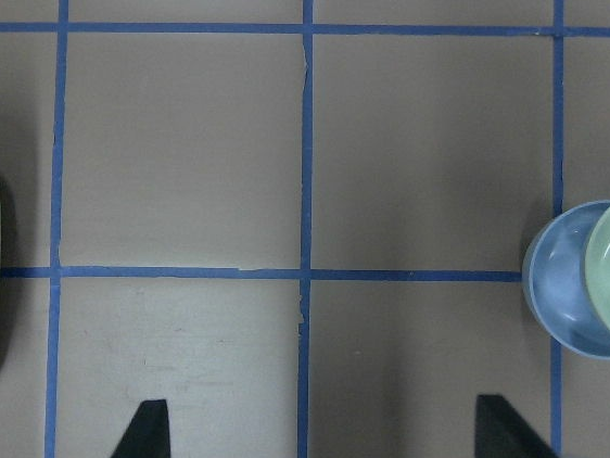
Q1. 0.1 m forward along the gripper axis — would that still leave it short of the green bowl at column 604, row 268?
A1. yes

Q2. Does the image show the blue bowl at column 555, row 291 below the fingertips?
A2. no

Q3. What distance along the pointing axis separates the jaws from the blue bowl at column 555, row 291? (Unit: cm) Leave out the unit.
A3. 31.4

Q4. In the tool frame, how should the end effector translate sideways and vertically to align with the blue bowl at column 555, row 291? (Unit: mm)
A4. 245 to the right and 38 down

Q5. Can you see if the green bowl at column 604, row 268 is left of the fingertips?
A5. no

